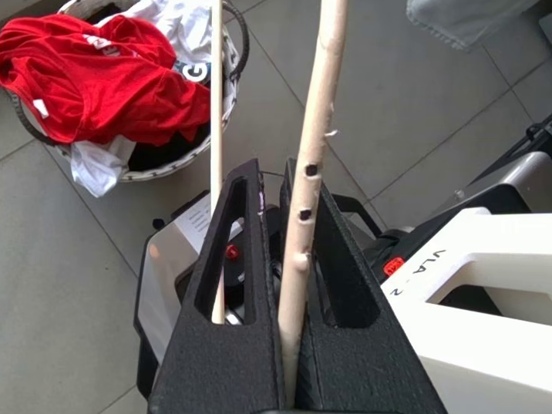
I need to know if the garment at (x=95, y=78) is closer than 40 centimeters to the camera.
No
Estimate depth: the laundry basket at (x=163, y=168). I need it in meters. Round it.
0.88 meters
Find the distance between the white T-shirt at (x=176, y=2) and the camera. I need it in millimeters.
882 millimeters
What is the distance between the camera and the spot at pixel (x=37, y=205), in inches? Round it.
43 inches
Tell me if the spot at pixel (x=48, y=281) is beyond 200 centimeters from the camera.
No
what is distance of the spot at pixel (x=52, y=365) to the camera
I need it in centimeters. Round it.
109 centimeters
